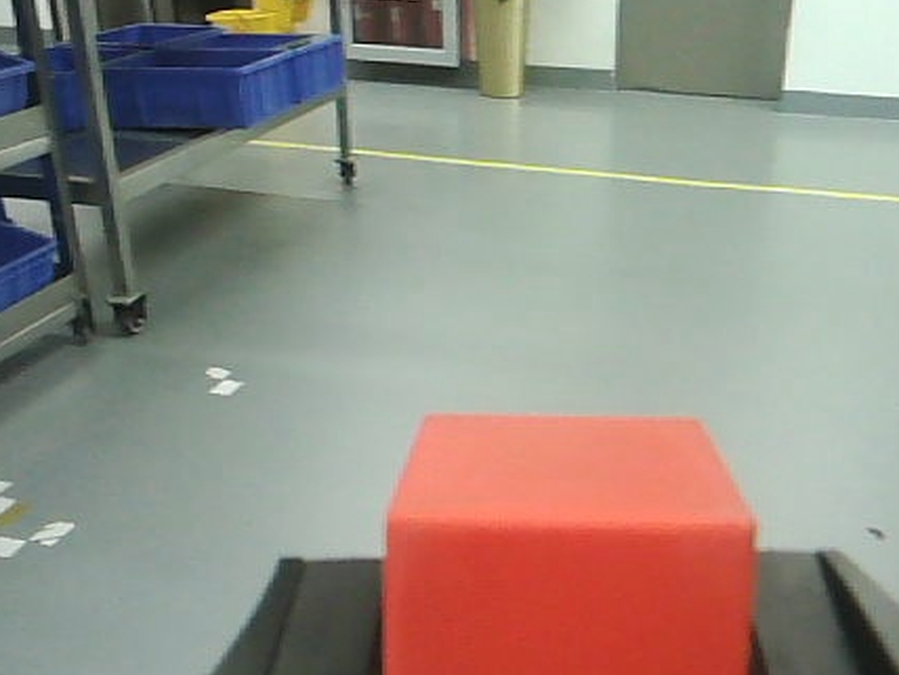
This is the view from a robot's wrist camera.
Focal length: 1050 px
The gap between the jaw tips and the red block at pixel [570, 663] is about 2.7 centimeters.
